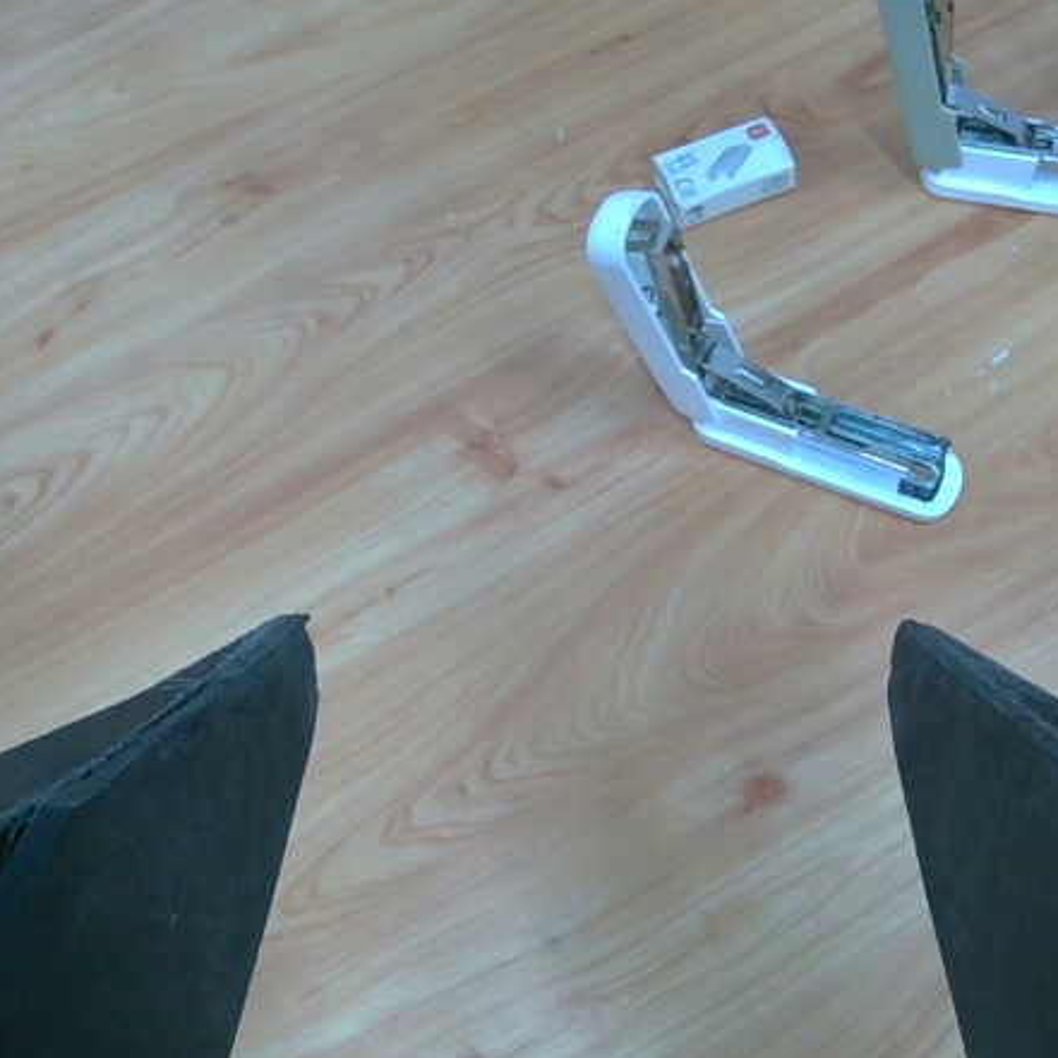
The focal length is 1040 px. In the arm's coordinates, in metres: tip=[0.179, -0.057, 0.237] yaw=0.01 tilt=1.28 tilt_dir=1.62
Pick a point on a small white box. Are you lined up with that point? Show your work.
Small white box: pixel (720, 173)
Going straight down, the gripper lands at: (669, 820)
Offset right in the image: about 0.026 m
Offset up in the image: about 0.262 m
Image right, in the arm's axes = (cos(yaw), sin(yaw)) = (cos(0.01), sin(0.01)) = (1.000, 0.010)
Image up, in the arm's axes = (-sin(yaw), cos(yaw)) = (-0.010, 1.000)
Move = offset right * image right + offset up * image up = 0.026 * (1.000, 0.010) + 0.262 * (-0.010, 1.000) = (0.023, 0.262) m
Goal = tip + move = (0.179, -0.057) + (0.023, 0.262) = (0.202, 0.205) m
Length of the move = sqrt(0.023^2 + 0.262^2) = 0.263 m
Lined up (within 0.02 m)? 0.263 >= 0.02, so no
